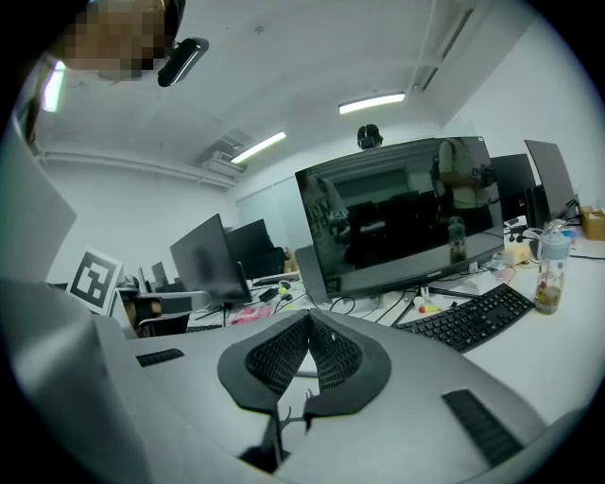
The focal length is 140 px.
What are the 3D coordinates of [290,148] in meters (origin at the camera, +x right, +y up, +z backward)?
(-0.377, 2.020, -2.775)

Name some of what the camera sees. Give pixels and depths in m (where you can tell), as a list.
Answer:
- large monitor (398, 218): 0.310 m
- bottle (547, 275)

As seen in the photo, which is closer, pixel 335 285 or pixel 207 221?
pixel 335 285

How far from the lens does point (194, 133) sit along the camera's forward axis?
1.882m

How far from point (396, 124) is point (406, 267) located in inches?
131.86

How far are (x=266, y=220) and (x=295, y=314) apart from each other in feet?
10.671

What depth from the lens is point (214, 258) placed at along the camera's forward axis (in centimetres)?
52.1

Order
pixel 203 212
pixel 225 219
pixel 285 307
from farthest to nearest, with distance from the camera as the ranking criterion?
pixel 225 219 → pixel 203 212 → pixel 285 307

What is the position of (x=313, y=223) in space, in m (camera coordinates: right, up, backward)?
(0.014, 0.047, -0.365)

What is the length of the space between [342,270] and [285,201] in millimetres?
2828

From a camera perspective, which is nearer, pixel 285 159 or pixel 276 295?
pixel 276 295

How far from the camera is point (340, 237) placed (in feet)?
1.159

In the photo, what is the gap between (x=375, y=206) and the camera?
319mm

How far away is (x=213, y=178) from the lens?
2654mm

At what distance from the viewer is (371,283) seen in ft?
1.155

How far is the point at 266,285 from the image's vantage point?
1052 millimetres

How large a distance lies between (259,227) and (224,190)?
10.899 ft

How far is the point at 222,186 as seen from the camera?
10.697 feet
